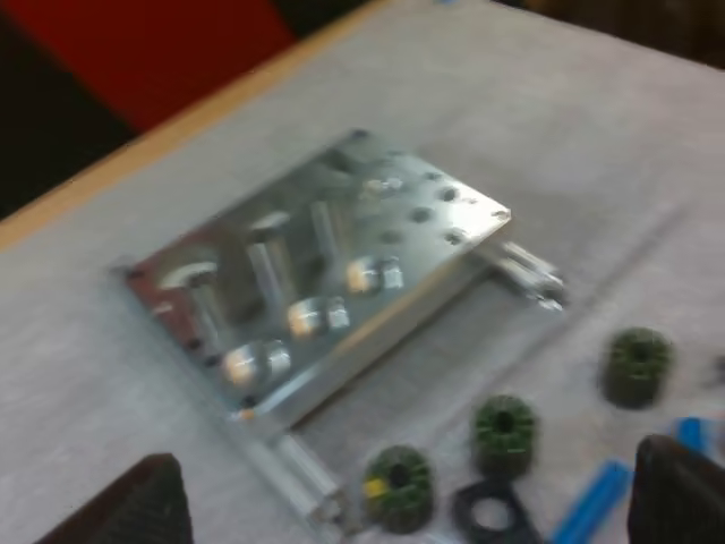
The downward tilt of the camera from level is 46°.
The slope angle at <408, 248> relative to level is 1°.
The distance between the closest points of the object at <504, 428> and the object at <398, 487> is 31 millimeters.
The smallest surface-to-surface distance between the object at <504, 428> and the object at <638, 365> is 57 millimeters.
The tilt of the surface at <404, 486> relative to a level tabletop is 0°.
